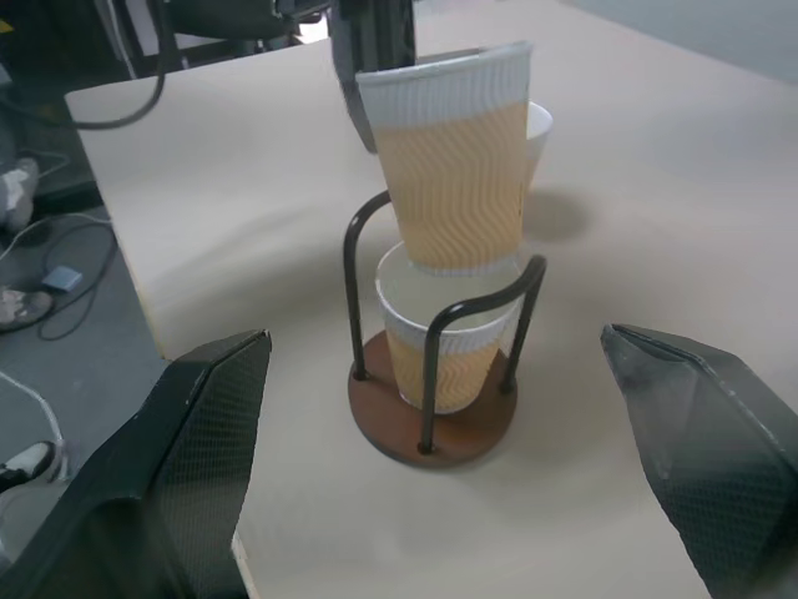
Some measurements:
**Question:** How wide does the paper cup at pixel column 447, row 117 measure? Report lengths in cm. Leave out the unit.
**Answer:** 5.5

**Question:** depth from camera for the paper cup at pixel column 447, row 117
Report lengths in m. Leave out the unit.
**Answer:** 0.172

